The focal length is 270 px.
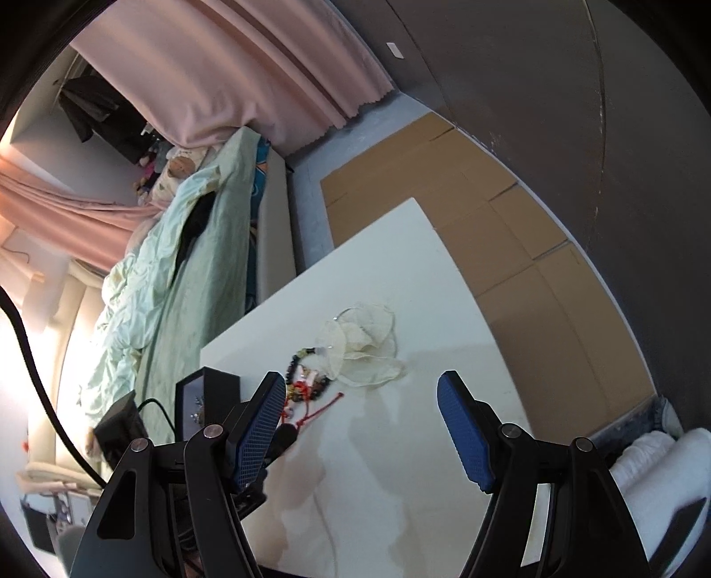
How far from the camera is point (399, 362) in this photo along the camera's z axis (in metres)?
0.228

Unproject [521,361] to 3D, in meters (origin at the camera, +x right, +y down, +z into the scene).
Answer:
(0.363, 0.124, 0.530)

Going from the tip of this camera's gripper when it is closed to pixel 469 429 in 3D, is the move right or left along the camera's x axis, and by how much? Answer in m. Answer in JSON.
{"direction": "right", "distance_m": 0.034}

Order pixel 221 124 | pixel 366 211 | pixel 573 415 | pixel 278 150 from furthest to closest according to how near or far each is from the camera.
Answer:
pixel 278 150, pixel 221 124, pixel 366 211, pixel 573 415

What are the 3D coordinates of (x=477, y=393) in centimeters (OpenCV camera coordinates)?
(8.7, 6.4, 18.1)

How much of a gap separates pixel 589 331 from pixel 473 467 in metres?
0.616

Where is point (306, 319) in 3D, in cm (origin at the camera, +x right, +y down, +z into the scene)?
(-6.1, 1.5, 31.3)

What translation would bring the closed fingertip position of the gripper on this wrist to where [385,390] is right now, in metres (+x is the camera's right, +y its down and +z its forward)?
(0.021, 0.035, 0.098)

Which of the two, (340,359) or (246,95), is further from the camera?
(246,95)

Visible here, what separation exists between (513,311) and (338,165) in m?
1.110

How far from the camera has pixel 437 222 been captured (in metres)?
0.800

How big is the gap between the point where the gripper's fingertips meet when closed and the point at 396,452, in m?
0.112

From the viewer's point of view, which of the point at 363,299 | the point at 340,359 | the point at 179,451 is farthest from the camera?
the point at 363,299

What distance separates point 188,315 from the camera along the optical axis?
1.803 ft

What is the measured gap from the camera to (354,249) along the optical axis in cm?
30.9

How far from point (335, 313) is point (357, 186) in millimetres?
958

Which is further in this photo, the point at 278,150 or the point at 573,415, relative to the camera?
the point at 278,150

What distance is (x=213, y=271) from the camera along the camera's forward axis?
1.929ft

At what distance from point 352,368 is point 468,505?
0.504ft

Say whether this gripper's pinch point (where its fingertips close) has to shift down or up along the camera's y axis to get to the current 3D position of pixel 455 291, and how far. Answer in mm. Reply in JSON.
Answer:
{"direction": "up", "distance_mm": 49}

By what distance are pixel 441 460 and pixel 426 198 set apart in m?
0.856

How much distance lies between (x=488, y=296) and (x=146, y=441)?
2.277 ft

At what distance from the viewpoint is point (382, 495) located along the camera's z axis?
0.189 meters

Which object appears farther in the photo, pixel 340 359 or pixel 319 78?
pixel 319 78

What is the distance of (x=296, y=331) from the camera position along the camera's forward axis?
317mm

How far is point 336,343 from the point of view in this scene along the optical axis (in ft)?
0.813

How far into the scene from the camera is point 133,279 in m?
1.028
